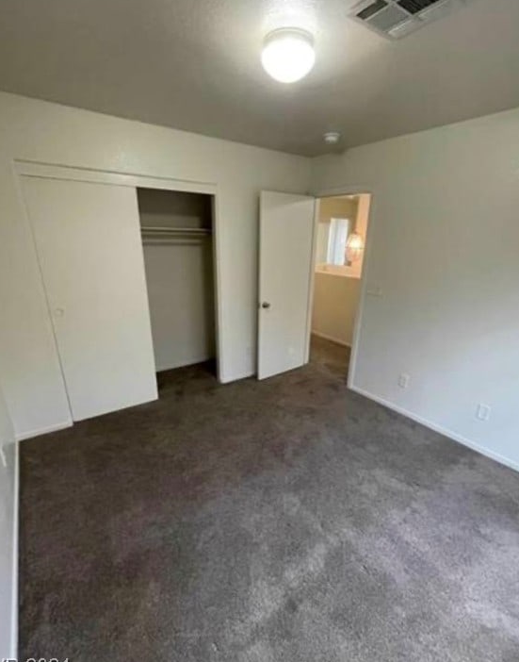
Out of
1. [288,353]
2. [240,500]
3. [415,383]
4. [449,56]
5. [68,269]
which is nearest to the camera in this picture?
[449,56]

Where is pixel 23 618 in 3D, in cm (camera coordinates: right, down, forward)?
(-101, 122, 141)

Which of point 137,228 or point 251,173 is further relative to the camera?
point 251,173

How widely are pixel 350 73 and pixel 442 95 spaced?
669 mm

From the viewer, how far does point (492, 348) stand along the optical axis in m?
2.43

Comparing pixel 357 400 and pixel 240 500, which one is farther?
pixel 357 400

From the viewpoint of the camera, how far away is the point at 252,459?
2424 millimetres

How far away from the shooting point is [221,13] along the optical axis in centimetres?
129

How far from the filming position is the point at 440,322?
2707 millimetres

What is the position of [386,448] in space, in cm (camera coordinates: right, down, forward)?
(101, 93, 260)

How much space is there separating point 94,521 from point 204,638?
3.02 feet

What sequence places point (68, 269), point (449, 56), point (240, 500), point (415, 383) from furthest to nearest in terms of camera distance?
1. point (415, 383)
2. point (68, 269)
3. point (240, 500)
4. point (449, 56)

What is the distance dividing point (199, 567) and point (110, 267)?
2208 mm

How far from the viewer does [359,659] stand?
4.27 ft

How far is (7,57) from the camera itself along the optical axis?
5.30 ft

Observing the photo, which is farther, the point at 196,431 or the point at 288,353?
the point at 288,353

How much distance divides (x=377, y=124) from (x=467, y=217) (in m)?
1.00

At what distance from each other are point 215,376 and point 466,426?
8.17 feet

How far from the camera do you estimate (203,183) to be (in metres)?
2.94

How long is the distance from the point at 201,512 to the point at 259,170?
305cm

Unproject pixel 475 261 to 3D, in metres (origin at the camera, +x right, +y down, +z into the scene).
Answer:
(1.63, -0.52, 2.43)

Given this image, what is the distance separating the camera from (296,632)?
1384mm

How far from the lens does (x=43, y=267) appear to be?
7.83ft
